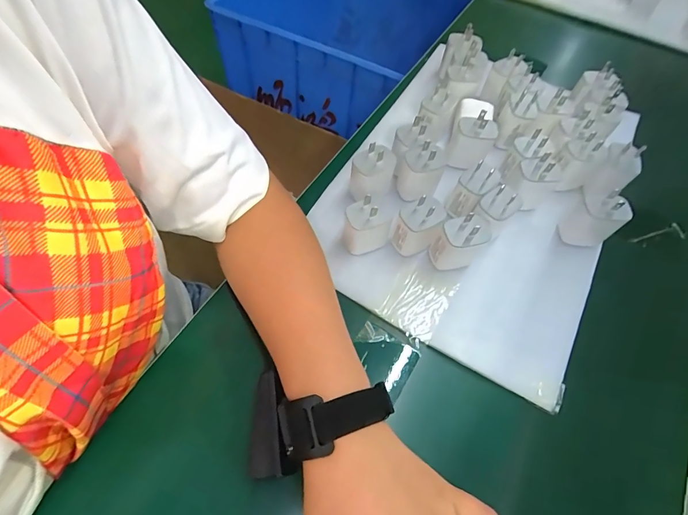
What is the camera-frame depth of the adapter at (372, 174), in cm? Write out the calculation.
Opposite edges: (373, 142), (373, 196)
Real size across the view ≈ 5.4 cm
Apparent size = 196 - 142 = 54 px
Focal length ≈ 370 px
Distance = focal length · real size / apparent size = 370 · 5.4 / 54 = 37.0 cm
